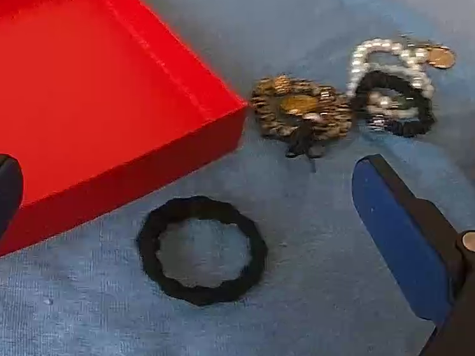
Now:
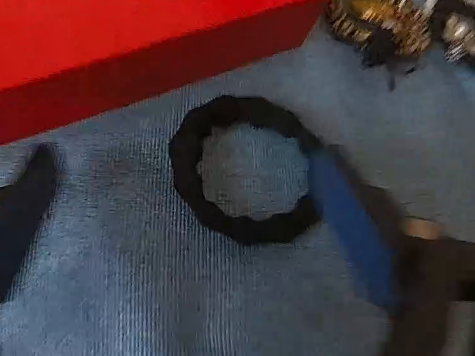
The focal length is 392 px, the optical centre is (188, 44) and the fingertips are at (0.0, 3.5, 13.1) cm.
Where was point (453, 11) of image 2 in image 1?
[375, 87]
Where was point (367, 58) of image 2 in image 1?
[290, 151]
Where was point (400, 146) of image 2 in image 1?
[329, 216]
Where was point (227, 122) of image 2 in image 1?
[179, 219]
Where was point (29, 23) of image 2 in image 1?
[17, 156]
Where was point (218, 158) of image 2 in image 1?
[174, 246]
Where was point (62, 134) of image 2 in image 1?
[53, 241]
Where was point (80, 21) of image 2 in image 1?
[57, 152]
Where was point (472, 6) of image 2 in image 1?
[396, 76]
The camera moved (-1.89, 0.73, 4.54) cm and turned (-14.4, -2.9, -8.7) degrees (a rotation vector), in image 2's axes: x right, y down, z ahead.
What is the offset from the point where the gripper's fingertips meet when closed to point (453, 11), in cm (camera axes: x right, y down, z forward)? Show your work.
Same point in image 1: (375, 87)
Lens distortion: too large to triangulate
Depth ≈ 18.9 cm
Right of the camera ≈ 15.4 cm
Down from the camera ≈ -1.9 cm
From the fingertips = (right, down, depth) − fingertips = (15.4, -1.9, 18.9) − (0.0, 3.5, 13.1) = (15.4, -5.4, 5.8) cm
Between the fingers? no
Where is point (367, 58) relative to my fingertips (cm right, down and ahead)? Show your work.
Same point in image 1: (290, 151)
Lens distortion: too large to triangulate
Depth ≈ 15.6 cm
Right of the camera ≈ 7.7 cm
Down from the camera ≈ 0.6 cm
From the fingertips = (right, down, depth) − fingertips = (7.7, 0.6, 15.6) − (0.0, 3.5, 13.1) = (7.7, -2.9, 2.5) cm
Between the fingers? no
